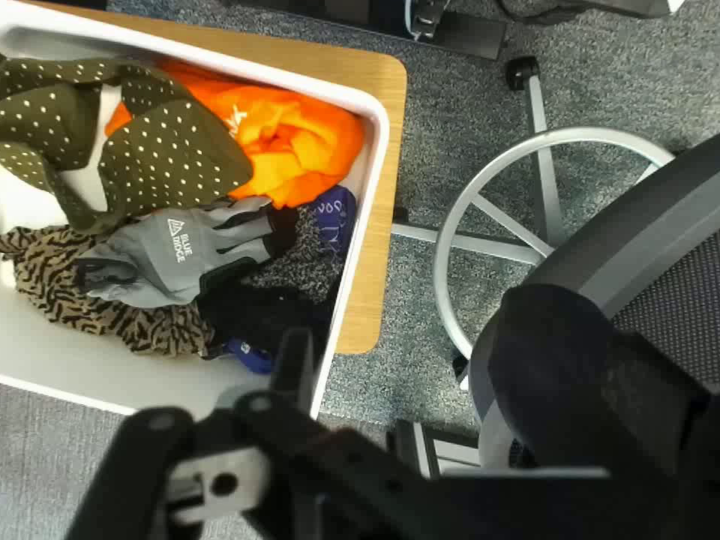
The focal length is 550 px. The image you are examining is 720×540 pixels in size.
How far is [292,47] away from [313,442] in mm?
503

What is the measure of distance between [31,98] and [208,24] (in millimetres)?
782

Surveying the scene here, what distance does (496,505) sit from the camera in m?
0.087

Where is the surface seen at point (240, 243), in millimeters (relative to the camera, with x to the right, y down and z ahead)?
(-112, -25, 514)

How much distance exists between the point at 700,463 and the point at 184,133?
0.446 m

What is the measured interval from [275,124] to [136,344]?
249 mm

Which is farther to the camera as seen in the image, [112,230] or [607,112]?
[607,112]

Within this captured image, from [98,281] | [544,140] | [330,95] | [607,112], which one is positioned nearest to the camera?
[330,95]

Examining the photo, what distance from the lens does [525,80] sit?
111.6 cm

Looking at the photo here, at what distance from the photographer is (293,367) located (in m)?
0.133

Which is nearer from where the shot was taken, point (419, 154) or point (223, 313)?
point (223, 313)

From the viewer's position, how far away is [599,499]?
0.295ft

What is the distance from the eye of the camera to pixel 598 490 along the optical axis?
92mm

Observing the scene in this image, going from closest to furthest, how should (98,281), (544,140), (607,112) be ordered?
1. (98,281)
2. (544,140)
3. (607,112)

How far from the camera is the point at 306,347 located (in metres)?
0.144

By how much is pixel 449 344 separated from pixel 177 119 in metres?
1.025

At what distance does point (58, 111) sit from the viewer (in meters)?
0.499

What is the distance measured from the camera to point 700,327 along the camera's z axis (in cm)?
37.5

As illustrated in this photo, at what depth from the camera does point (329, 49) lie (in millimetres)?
530

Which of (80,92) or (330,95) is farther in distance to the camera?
(80,92)

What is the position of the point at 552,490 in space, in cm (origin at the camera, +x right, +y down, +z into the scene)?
(3.2, 3.7, 9.2)

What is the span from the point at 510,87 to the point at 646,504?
1181 mm

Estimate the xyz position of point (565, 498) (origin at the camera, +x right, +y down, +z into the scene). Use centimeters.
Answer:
(3.3, 3.7, 9.0)
